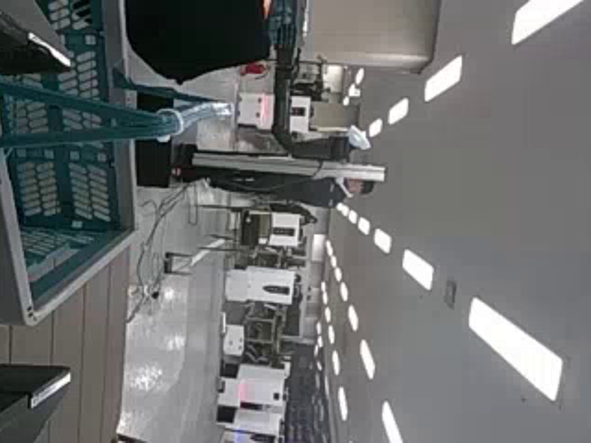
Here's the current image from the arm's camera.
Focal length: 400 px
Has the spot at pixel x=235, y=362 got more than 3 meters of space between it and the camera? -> yep
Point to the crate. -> x=47, y=176
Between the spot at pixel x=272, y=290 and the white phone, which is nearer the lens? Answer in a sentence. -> No white phone in view, so I can't say.
